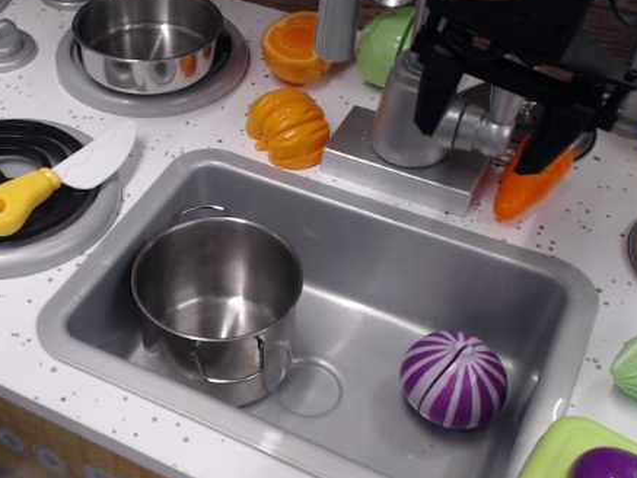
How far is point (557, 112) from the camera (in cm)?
42.0
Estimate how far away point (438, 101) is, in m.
0.437
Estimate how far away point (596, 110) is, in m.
0.405
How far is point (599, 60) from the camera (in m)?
0.405
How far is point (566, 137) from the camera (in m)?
0.419
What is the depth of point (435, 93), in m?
0.435
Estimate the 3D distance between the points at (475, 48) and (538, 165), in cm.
6.6
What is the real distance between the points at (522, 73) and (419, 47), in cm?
5.0
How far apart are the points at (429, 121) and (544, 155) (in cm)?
5.8
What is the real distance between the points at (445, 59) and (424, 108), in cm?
3.1
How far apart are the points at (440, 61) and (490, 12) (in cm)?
3.2
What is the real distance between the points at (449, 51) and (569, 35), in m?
0.053
